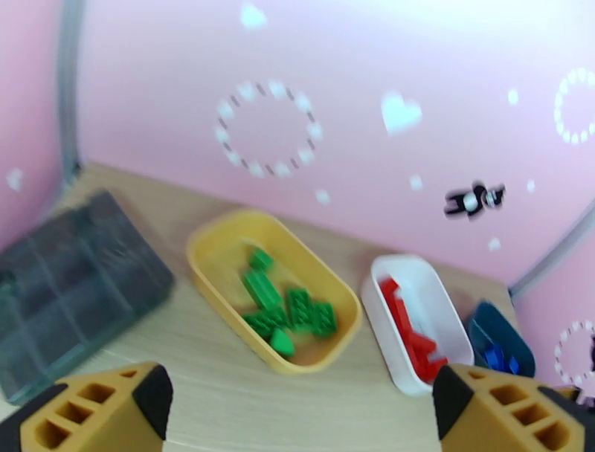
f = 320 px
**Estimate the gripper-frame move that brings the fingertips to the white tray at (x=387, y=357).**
In the end effector's own frame, reaching the white tray at (x=387, y=357) takes a move of 13.6 cm right, 29.6 cm down and 25.2 cm forward.

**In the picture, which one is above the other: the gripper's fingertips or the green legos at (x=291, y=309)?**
The green legos at (x=291, y=309) appears above the gripper's fingertips in the picture.

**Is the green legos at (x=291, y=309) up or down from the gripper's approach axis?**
To aim directly at the green legos at (x=291, y=309), the end effector must shift, in its own frame, down.

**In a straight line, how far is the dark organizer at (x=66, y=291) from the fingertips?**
The dark organizer at (x=66, y=291) is located 34.7 cm from the end effector's fingertips.

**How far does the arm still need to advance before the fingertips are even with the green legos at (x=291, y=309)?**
The remaining forward travel before the fingers are even with the green legos at (x=291, y=309) is 28.3 cm.

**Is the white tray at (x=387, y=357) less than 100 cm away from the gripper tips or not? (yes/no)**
Yes.

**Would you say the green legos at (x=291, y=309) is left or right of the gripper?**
Relative to the end effector, the green legos at (x=291, y=309) falls on the left.

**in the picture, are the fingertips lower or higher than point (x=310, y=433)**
In the picture, the fingertips appear higher than point (x=310, y=433).

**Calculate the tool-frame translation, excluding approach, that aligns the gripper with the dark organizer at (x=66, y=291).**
The in-plane displacement from the gripper axis to the dark organizer at (x=66, y=291) amounts to 28.3 cm left and 11.0 cm down.

